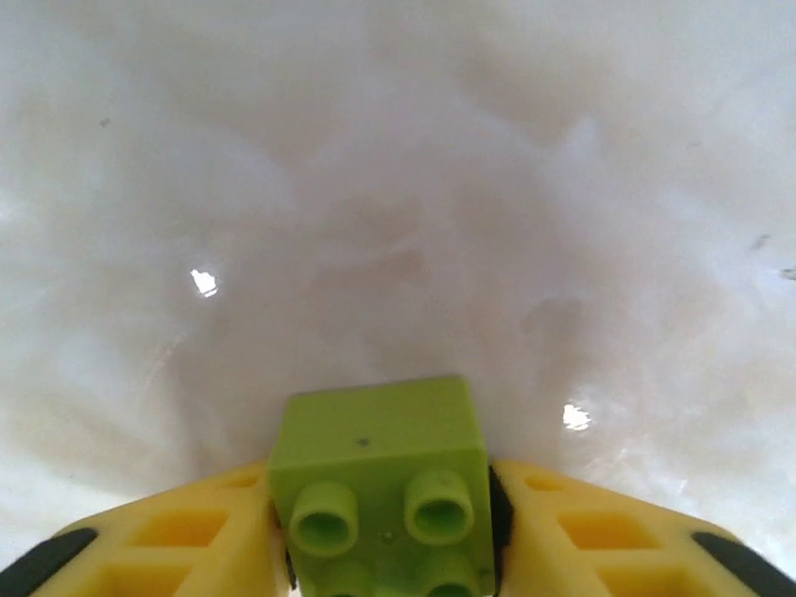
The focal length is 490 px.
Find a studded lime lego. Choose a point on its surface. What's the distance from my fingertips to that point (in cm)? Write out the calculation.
Where the fingertips would meet: at (393, 481), depth ~ 9.4 cm
Studded lime lego: at (379, 478), depth ~ 7.2 cm
Ahead = object depth - fingertip depth = 7.2 - 9.4 = -2.2 cm
Right of the fingertips ~ -0.2 cm
Down from the fingertips ~ -0.8 cm
Straight-line distance = sqrt(ahead**2 + right**2 + down**2) = sqrt((-2.2)**2 + (-0.2)**2 + (-0.8)**2) = 2.3 cm
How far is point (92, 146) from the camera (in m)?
0.07
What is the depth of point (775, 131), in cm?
7.1
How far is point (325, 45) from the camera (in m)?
0.07
